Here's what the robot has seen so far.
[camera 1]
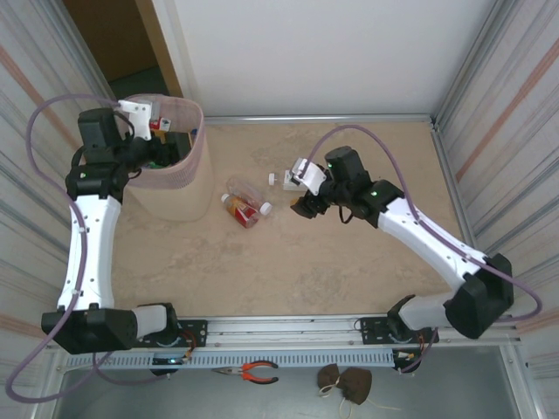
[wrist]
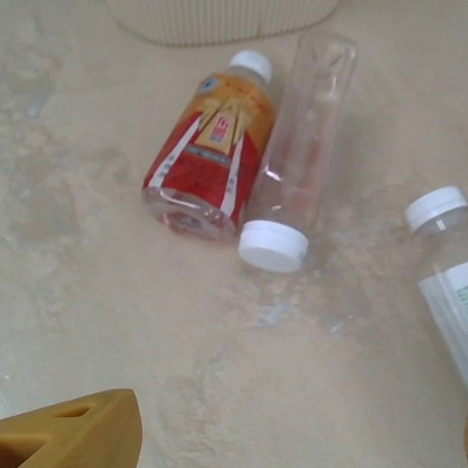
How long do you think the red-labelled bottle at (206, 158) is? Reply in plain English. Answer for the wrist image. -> The overall length of the red-labelled bottle at (206, 158) works out to 13.2cm.
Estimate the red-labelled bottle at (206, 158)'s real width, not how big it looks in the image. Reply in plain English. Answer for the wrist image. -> The width across the red-labelled bottle at (206, 158) works out to 5.5cm.
